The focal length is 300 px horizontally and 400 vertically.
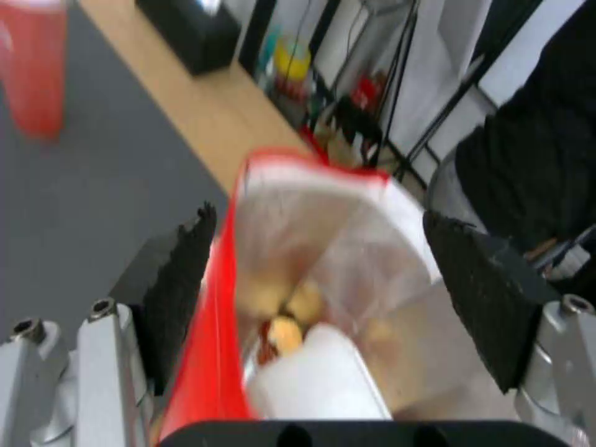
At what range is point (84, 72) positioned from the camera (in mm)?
534

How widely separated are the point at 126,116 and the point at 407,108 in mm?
2498

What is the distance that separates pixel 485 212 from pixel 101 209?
2.731 ft

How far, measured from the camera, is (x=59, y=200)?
42.0 cm

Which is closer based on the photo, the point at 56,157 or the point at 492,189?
the point at 56,157

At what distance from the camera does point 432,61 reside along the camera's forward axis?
7.844 ft

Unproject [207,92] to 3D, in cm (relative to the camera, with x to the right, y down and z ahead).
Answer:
(-20.3, -21.8, 67.1)

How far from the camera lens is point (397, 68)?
228.8 centimetres

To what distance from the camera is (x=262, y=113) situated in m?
0.74

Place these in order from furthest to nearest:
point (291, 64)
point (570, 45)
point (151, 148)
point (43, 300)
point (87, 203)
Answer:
point (291, 64) → point (570, 45) → point (151, 148) → point (87, 203) → point (43, 300)

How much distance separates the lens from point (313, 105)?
3.741 feet

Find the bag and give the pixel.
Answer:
[323,260]

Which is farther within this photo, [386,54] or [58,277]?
[386,54]

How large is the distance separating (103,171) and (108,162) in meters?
0.02

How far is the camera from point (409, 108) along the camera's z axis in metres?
2.60

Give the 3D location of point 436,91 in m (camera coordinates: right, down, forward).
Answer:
(1.129, -0.801, 2.438)

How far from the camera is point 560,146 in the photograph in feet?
2.17

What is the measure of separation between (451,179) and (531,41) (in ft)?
5.67
